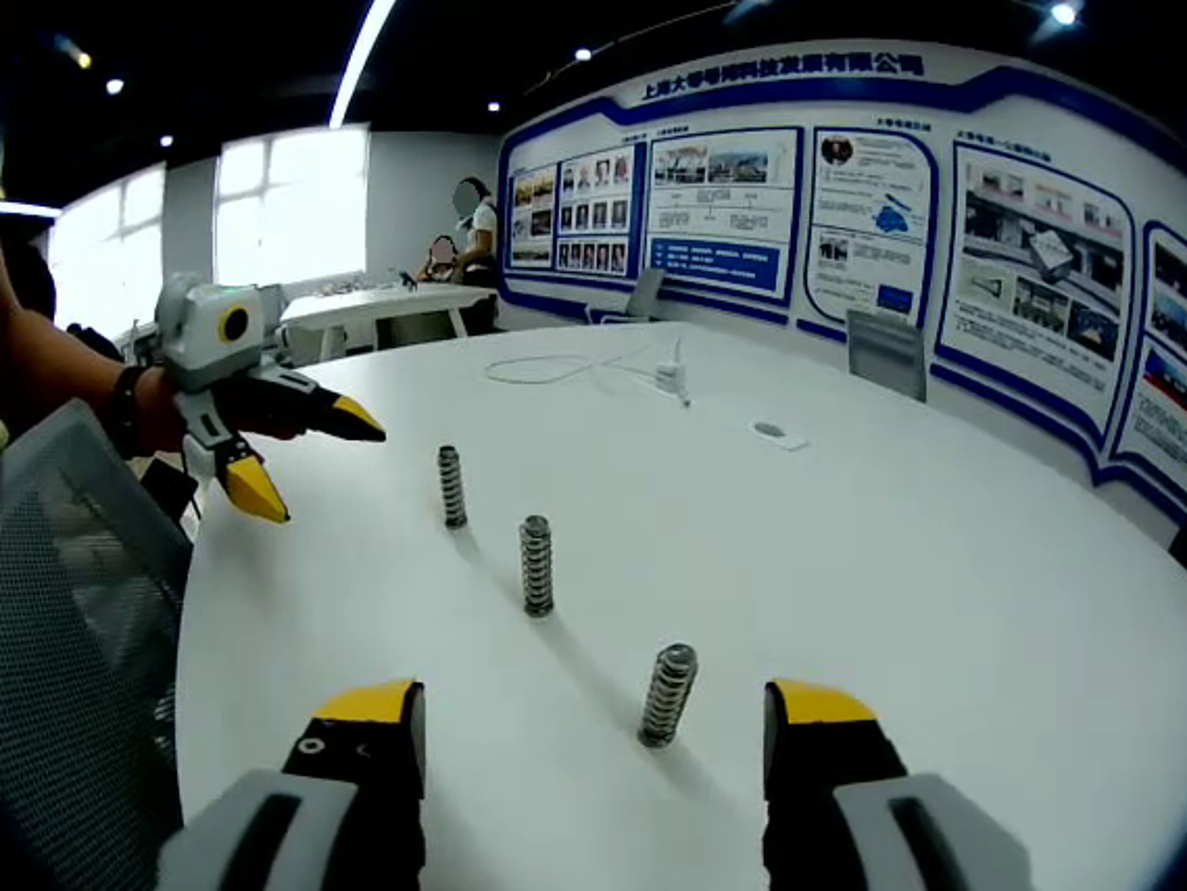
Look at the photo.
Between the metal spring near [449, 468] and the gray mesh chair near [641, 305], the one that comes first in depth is the metal spring.
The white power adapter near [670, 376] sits five hundred eighty-seven millimetres from the camera.
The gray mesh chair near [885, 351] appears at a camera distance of one thousand two hundred thirty-one millimetres.
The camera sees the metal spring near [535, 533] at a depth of two hundred seven millimetres.
